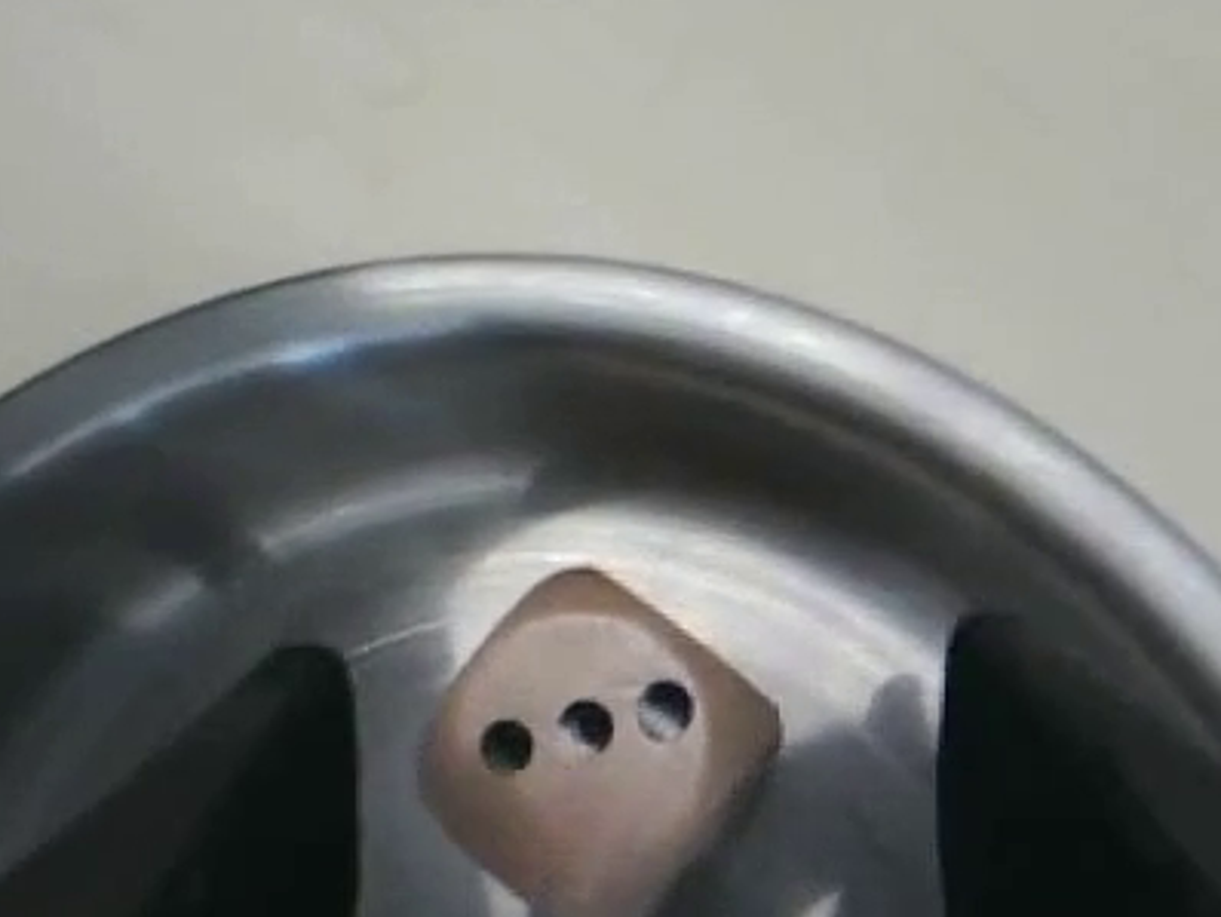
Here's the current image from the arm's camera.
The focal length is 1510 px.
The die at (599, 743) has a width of 3.0 centimetres.
